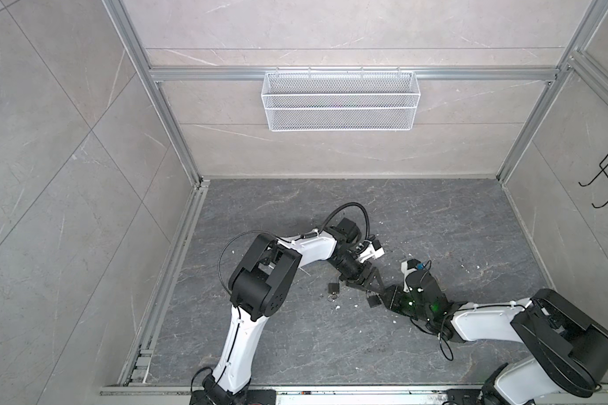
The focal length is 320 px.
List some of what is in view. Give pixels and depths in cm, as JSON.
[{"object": "white wire mesh basket", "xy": [290, 105], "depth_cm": 90.3}]
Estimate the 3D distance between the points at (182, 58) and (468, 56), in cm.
81.6
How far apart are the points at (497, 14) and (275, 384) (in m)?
1.099
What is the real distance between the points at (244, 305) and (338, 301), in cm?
38.4
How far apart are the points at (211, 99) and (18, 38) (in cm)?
48.0
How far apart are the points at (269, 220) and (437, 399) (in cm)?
71.1
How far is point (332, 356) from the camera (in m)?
0.825
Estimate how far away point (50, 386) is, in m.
0.638
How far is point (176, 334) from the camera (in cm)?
86.0
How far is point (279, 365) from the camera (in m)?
0.814
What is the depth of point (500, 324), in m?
0.548
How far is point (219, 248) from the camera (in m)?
1.035
